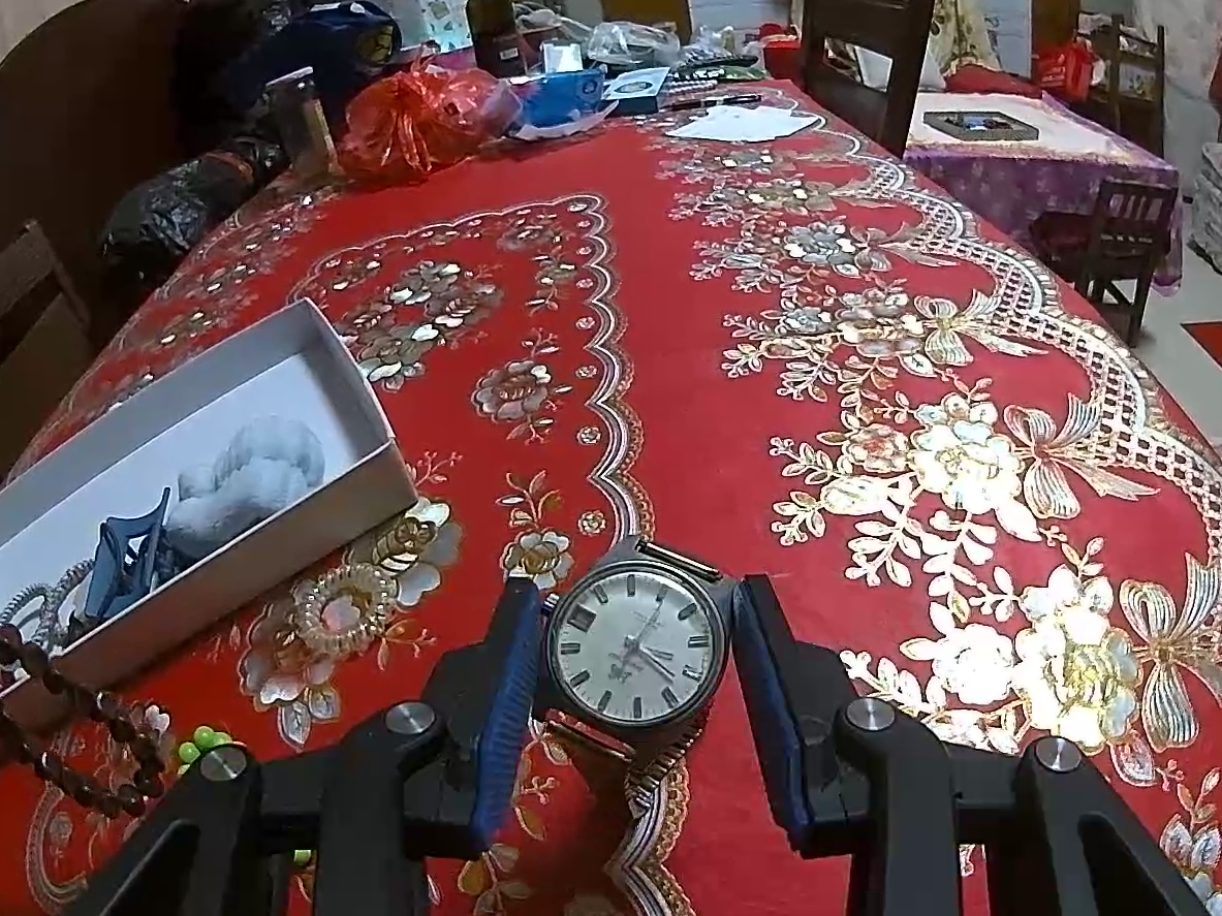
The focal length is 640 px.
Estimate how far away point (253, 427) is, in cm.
24.8
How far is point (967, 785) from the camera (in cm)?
6.5
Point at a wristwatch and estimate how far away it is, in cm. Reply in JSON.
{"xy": [638, 636], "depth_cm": 11.0}
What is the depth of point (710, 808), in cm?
15.7
